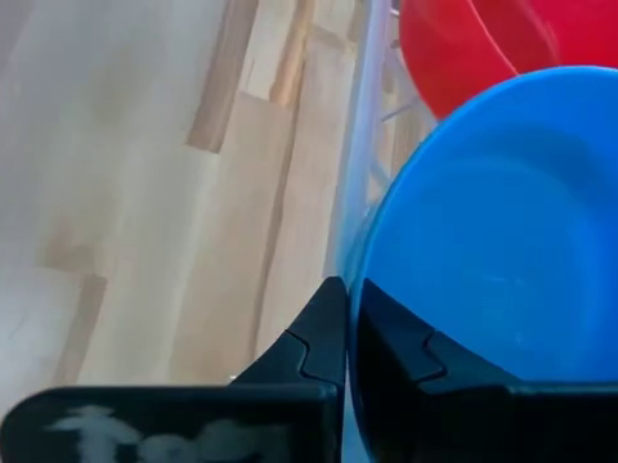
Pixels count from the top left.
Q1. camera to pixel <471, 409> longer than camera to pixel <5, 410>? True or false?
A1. false

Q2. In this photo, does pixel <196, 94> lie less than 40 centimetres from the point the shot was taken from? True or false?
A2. true

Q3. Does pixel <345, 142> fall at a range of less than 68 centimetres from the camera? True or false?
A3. true

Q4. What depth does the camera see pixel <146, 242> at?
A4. The depth is 25.6 centimetres.

